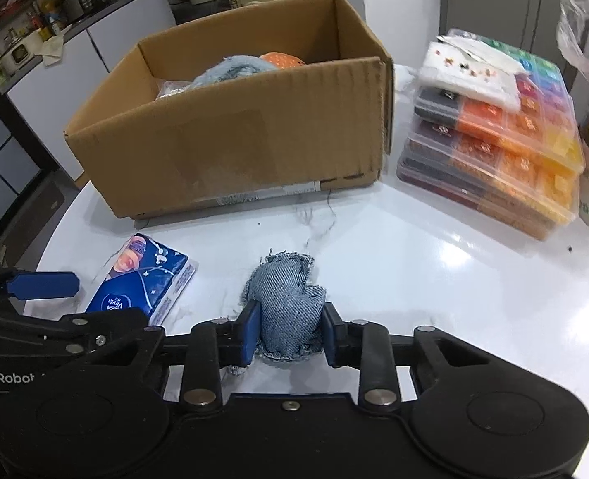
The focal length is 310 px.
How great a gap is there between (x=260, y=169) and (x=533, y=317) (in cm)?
19.6

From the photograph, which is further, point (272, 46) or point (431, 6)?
point (431, 6)

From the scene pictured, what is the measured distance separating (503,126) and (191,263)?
0.730ft

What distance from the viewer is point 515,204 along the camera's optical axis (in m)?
0.163

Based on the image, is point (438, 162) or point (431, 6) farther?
point (431, 6)

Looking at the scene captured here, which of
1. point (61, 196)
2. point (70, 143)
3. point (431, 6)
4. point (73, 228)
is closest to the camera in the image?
point (70, 143)

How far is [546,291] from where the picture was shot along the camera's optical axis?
5.97 inches

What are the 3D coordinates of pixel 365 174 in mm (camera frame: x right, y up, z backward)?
(47, 43, -198)

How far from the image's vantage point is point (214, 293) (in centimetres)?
19.0

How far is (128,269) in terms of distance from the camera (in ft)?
0.590

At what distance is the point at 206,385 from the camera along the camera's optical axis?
0.061 m

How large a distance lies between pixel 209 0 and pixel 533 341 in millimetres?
1944

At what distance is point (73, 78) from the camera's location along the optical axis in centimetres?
104.6

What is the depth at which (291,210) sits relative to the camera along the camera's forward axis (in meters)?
0.216

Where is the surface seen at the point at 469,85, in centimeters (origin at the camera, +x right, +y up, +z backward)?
(11.9, 10.3, -16.5)

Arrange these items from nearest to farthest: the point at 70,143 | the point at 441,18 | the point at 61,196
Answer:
1. the point at 70,143
2. the point at 441,18
3. the point at 61,196

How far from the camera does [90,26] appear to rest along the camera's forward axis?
0.959m

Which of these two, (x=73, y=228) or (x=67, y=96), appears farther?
(x=67, y=96)

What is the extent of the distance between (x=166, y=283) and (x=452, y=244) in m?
0.182

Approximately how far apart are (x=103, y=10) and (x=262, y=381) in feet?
5.635

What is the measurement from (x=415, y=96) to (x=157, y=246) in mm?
198

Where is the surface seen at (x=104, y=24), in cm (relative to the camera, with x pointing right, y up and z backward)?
(-92.6, 104.6, -101.4)

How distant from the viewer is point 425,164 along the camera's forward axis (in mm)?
190
